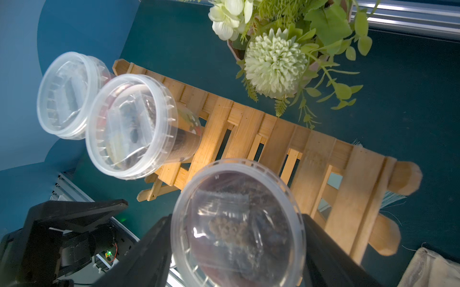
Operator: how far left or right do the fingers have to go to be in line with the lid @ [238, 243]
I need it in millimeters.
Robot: 4 mm right
